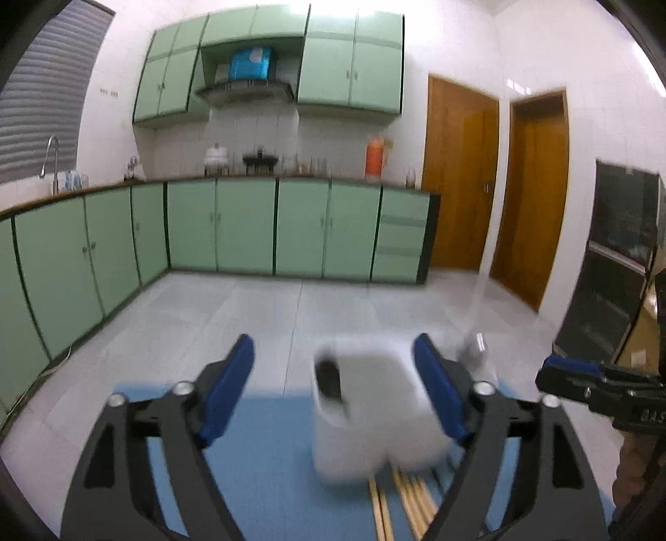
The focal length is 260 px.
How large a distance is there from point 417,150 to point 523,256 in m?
1.53

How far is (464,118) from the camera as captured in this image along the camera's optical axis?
2.02 m

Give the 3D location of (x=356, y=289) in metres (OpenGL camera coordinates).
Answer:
(0.168, -0.118, -1.920)

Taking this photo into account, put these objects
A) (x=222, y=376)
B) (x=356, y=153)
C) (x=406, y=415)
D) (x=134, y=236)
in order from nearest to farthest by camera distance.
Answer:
(x=222, y=376), (x=406, y=415), (x=134, y=236), (x=356, y=153)

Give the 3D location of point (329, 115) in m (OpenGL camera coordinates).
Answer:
(-0.048, 1.368, -1.918)

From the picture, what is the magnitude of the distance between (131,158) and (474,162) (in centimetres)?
337.8

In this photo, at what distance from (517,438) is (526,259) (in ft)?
8.34

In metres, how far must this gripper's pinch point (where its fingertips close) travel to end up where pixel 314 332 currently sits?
1.24

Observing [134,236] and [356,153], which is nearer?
[134,236]

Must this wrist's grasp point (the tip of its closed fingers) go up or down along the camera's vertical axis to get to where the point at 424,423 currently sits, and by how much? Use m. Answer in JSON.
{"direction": "down", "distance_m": 0.067}

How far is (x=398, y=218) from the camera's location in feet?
5.92

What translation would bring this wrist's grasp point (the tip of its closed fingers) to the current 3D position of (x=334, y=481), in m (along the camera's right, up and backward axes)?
(0.000, -0.149, -0.041)

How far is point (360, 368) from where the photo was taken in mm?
194

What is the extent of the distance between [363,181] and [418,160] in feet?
2.89

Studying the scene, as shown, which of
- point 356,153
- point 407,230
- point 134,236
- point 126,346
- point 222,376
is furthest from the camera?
point 356,153

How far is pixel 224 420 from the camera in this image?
0.08 metres

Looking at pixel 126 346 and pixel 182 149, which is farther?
pixel 182 149

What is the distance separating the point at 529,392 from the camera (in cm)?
87.8

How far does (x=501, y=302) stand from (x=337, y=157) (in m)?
1.95

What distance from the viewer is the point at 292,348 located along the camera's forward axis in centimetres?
118.8

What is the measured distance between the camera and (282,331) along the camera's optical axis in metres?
1.31

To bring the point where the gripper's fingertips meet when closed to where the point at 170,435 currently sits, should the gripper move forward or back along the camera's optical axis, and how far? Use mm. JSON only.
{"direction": "back", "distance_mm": 81}

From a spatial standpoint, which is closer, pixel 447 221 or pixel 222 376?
pixel 222 376

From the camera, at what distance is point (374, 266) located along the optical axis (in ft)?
6.36

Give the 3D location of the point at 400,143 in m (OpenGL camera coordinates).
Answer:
(0.618, 1.219, -2.119)

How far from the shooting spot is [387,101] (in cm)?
157.6

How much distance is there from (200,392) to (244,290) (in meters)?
1.75
